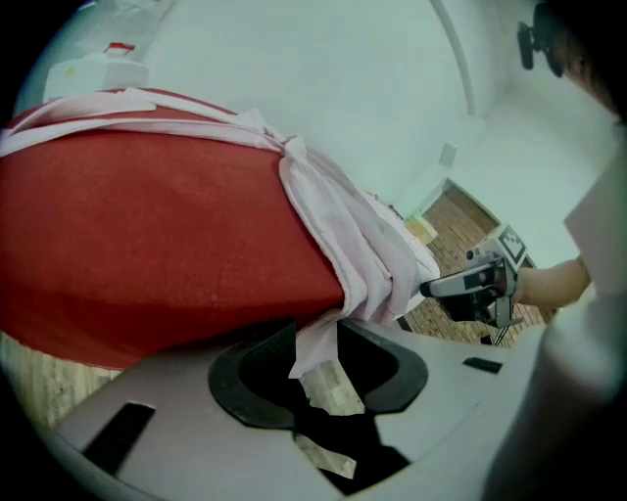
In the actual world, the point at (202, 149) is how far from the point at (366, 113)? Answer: Approx. 0.942 m.
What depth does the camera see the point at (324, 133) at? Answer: Approx. 0.678 m.
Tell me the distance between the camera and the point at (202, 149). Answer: Approx. 0.108 m.
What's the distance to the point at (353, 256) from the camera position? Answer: Approx. 0.105 m.
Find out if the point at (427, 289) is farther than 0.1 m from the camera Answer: Yes.
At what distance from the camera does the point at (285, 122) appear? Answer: Approx. 0.572 m.
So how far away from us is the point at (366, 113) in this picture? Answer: Approx. 0.647 m.
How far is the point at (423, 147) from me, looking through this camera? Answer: Approx. 0.944 m.
